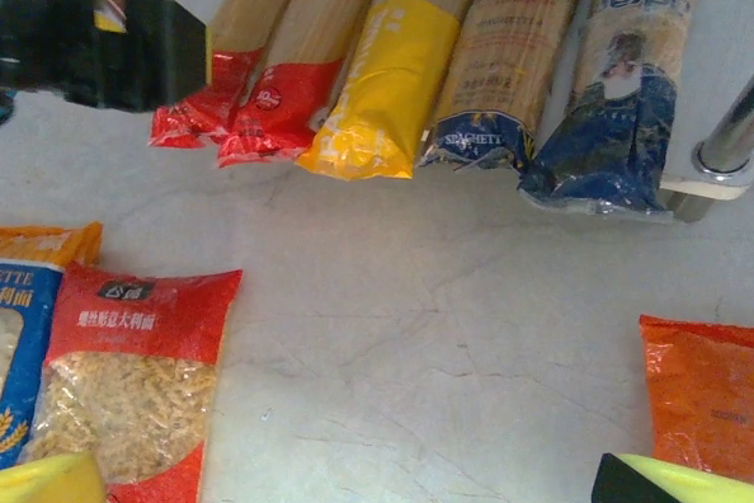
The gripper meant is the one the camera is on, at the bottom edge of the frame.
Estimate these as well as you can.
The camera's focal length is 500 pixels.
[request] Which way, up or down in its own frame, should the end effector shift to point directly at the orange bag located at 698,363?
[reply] down
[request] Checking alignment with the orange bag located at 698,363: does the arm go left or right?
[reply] right
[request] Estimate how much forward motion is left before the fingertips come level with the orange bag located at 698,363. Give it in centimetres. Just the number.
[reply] 17.5
